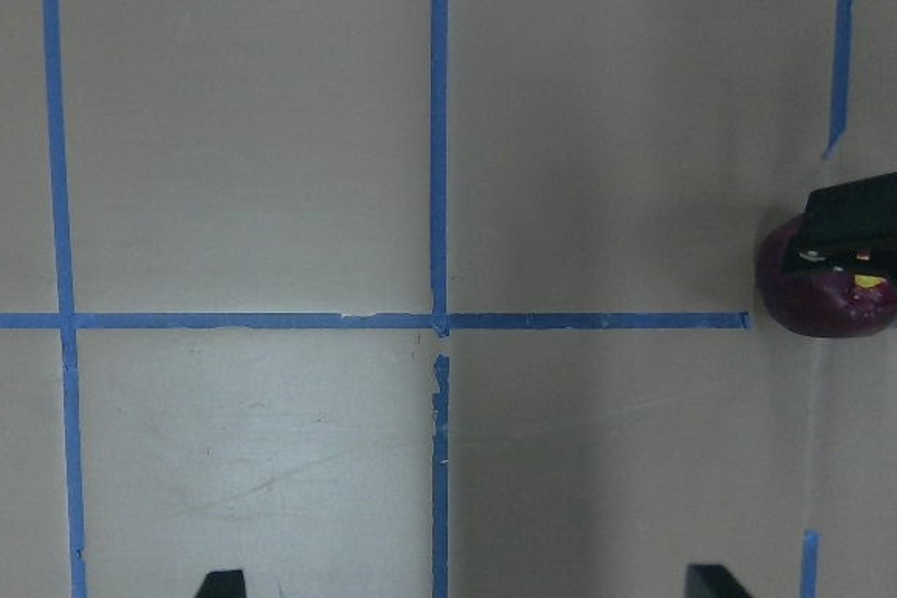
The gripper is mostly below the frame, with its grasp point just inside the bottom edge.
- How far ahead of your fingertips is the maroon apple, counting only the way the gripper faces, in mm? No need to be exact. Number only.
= 227
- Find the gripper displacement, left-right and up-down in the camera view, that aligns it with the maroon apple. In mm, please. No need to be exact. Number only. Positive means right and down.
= [+206, -44]
